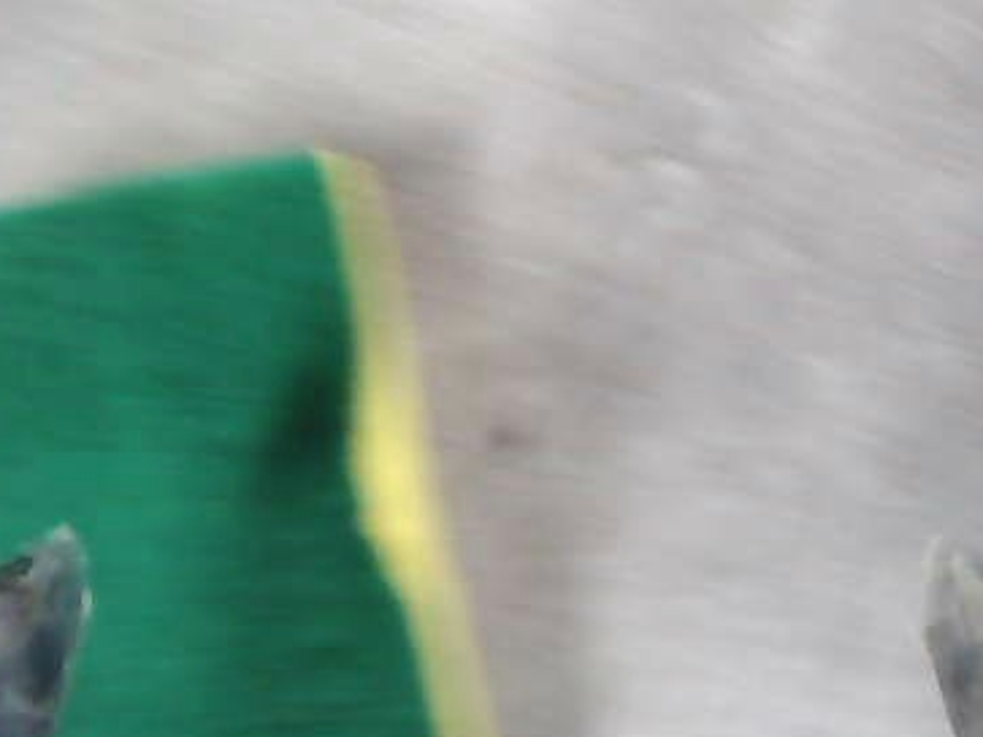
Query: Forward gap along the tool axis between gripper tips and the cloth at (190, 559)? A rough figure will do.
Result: 3 cm
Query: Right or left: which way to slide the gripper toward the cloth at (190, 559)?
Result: left
